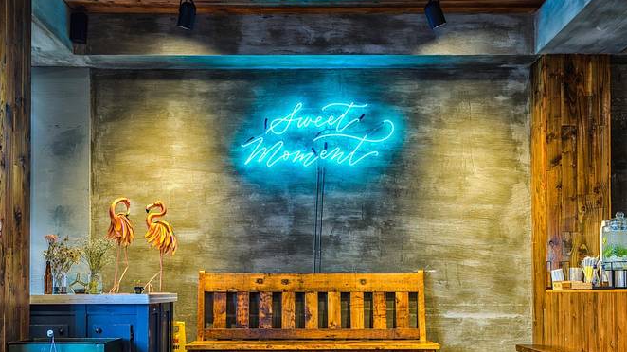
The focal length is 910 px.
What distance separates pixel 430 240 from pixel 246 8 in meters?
2.62

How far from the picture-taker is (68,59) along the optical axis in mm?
7917

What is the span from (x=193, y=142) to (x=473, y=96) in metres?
2.58

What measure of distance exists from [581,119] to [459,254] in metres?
1.58

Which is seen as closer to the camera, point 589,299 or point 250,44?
point 589,299

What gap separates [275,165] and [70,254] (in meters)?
2.43

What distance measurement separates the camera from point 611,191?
8109 millimetres

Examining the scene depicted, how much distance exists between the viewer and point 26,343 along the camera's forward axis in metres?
5.24

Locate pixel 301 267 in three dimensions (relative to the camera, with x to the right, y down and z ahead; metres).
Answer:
(-0.11, 0.82, 8.17)

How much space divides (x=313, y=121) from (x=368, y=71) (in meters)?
0.69

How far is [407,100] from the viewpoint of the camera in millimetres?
8290

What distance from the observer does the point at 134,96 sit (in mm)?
8293

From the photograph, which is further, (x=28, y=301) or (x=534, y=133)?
(x=534, y=133)

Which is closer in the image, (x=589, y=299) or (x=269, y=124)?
(x=589, y=299)

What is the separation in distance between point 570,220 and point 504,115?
3.84 ft

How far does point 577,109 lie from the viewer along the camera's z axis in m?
7.81

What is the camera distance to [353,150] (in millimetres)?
8235

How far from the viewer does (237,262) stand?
8188 mm

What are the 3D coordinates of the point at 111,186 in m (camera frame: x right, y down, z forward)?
(-1.83, 0.10, 8.23)

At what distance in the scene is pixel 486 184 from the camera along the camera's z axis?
8.24 meters

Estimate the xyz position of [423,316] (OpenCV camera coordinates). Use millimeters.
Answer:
(959, 1223, 7910)
